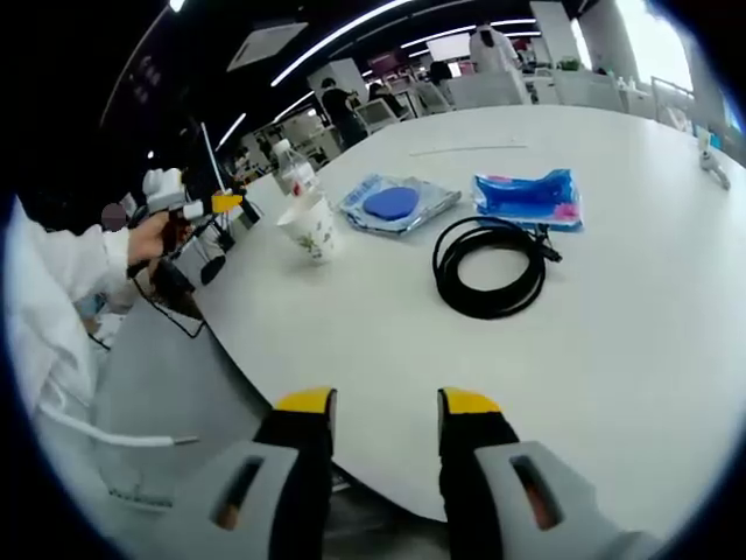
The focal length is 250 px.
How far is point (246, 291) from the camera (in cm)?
39.4
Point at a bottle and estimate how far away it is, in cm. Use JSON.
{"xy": [296, 175], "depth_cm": 40.2}
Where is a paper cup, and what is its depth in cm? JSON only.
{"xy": [307, 222], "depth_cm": 28.9}
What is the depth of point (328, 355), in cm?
22.3
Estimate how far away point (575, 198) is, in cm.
20.8
